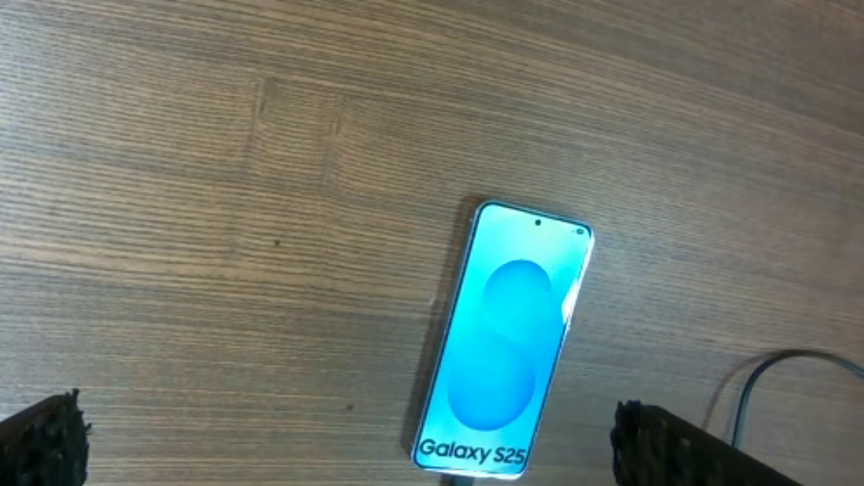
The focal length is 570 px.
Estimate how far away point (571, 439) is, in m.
0.332
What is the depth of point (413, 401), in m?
0.300
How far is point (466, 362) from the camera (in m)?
0.297
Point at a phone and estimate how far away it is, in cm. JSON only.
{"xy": [529, 249], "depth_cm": 29.4}
